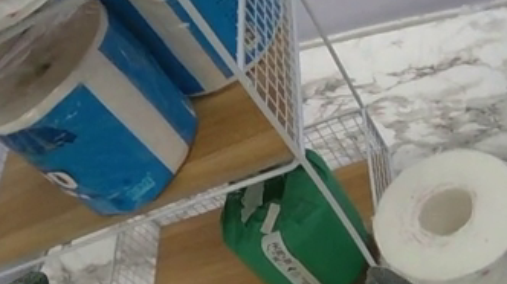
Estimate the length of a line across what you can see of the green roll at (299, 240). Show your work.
Physical size ≈ 8.8 cm
Endpoints: (255, 273), (336, 215)
Size in the image = √((336 − 255)² + (273 − 215)²) = 100 px
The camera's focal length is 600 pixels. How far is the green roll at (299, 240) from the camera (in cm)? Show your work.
Depth = focal length × physical size ÷ size in the image = 600 × 8.8 ÷ 100 = 52.8 cm
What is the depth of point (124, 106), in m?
0.360
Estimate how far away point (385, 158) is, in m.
0.627
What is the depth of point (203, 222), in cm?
72.2
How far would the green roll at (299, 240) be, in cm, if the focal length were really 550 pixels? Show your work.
Depth = focal length × physical size ÷ size in the image = 550 × 8.8 ÷ 100 = 48.4 cm
